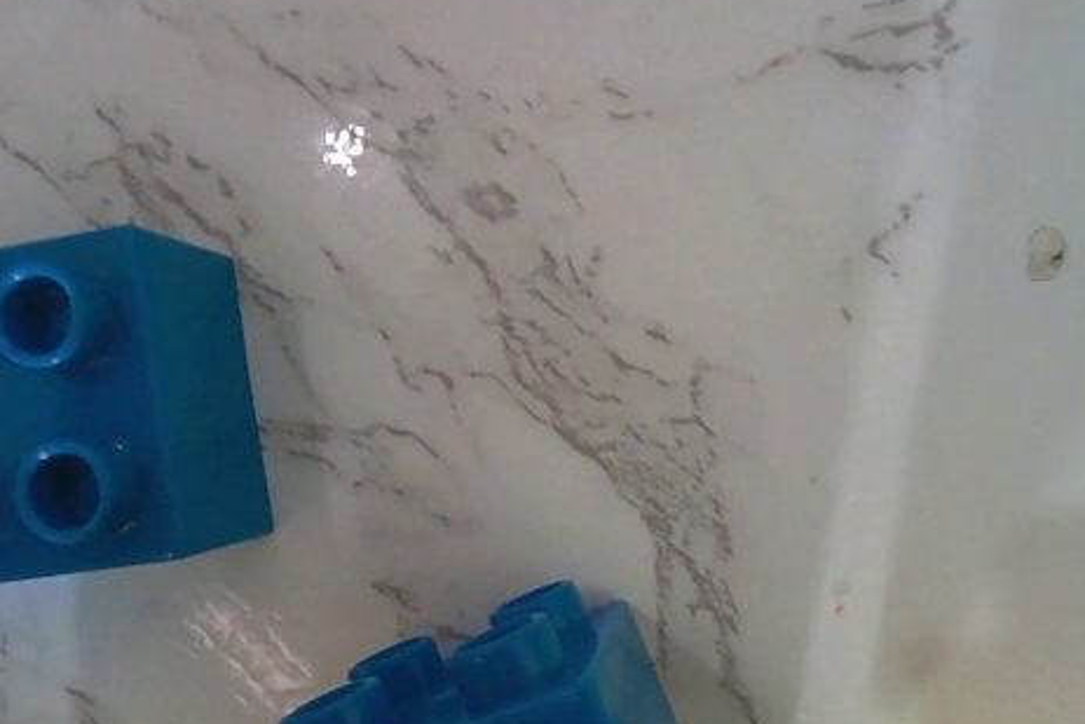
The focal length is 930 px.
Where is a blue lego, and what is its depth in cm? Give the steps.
Location: (43, 397)
Edges: (9, 250), (53, 572)
Size in pixels = sqrt((53 - 9)**2 + (572 - 250)**2) = 325 px
Actual size ~ 3.0 cm
Distance = focal length * actual size / size in pixels = 930 * 3.0 / 325 = 8.6 cm
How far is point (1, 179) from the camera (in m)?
0.106
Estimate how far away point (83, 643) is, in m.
0.108
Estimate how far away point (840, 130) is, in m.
0.094
